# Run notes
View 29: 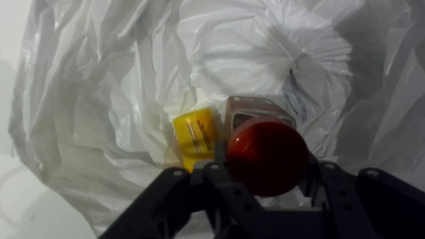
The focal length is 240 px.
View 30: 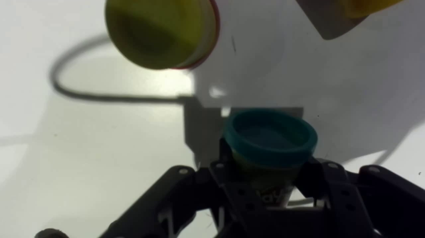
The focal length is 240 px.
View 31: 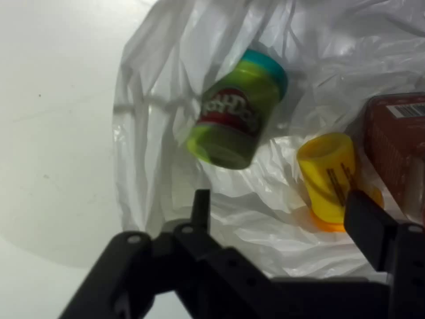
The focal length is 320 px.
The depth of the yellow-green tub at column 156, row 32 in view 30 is 9.3cm.
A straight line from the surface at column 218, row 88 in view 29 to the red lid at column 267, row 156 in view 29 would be 12.0cm long.
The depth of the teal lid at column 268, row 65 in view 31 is 19.6cm.
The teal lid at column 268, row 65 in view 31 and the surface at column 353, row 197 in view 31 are 9.2cm apart.
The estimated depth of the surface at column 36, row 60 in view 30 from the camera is 15.4cm.
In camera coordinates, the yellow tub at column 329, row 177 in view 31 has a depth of 20.7cm.
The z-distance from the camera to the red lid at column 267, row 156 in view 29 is 13.2cm.
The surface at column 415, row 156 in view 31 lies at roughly 15.9cm from the camera.
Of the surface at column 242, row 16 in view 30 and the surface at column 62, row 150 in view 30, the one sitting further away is the surface at column 62, row 150 in view 30.
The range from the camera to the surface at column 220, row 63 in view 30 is 15.3cm.
